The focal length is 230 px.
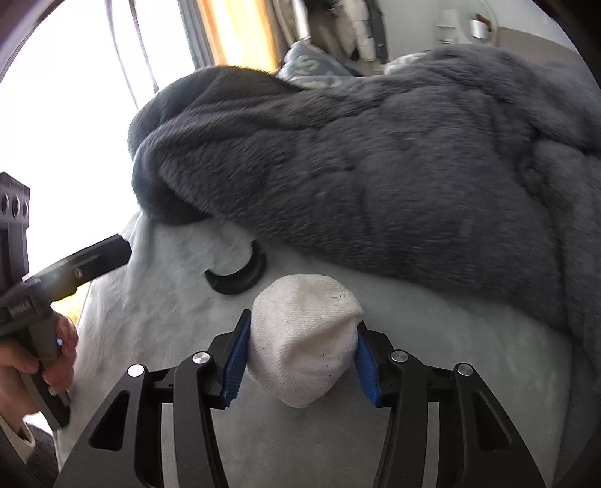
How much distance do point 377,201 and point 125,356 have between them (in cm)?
21.9

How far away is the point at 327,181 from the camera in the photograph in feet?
0.487

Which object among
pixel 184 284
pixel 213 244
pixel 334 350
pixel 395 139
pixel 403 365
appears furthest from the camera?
pixel 213 244

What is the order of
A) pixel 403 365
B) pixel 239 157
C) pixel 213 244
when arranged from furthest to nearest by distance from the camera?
1. pixel 213 244
2. pixel 239 157
3. pixel 403 365

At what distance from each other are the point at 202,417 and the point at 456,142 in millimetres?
189

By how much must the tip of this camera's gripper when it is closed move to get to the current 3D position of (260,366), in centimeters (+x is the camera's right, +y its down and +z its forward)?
(-1.9, 1.3, -3.8)

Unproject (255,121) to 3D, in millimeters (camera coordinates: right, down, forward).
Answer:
(-40, -115, 177)

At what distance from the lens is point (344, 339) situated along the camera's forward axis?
94 mm

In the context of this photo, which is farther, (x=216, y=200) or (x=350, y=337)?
(x=216, y=200)

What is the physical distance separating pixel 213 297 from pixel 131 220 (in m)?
0.262

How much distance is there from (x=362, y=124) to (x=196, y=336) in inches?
8.21

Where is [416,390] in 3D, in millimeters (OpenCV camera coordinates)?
(36, 43, 56)

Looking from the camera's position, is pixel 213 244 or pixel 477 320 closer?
pixel 477 320

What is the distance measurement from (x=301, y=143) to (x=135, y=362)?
0.217m

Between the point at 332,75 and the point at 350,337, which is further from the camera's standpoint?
the point at 332,75

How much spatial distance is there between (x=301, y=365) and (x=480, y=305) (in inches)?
5.28

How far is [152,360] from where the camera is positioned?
13.1 cm

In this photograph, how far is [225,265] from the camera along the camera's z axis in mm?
197

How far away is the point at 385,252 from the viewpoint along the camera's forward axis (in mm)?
141

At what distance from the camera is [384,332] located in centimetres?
13.1

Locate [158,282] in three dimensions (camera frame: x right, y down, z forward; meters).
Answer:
(-0.135, 0.027, 0.189)

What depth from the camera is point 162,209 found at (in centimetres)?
23.0

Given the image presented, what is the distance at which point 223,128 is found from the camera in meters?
0.167

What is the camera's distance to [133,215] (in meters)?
0.317

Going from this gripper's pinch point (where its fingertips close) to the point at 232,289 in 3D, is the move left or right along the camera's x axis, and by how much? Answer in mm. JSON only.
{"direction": "left", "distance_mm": 53}

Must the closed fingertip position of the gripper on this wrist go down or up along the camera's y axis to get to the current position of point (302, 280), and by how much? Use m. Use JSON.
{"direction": "up", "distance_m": 0.023}

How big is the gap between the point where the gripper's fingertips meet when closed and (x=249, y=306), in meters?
0.050
